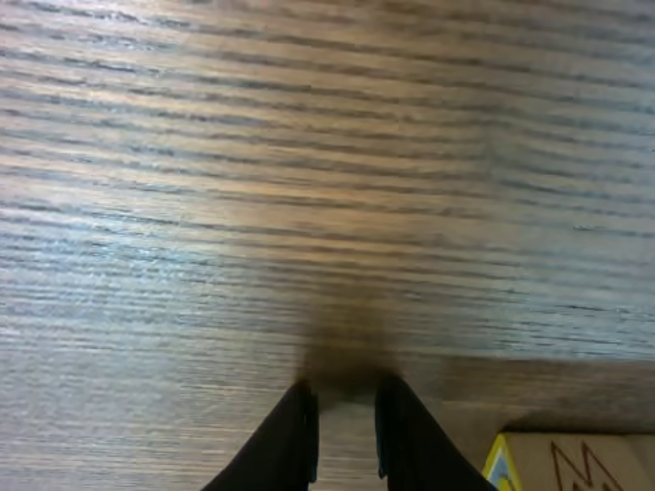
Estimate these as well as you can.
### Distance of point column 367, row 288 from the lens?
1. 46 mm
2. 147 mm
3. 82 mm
3

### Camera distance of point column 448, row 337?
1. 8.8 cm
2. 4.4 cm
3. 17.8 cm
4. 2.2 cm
1

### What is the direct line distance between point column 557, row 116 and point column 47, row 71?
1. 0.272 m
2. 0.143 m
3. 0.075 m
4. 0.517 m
3

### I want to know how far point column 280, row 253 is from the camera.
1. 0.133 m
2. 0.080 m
2

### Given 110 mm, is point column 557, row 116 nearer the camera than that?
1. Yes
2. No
1

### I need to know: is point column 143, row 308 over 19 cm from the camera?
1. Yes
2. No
2

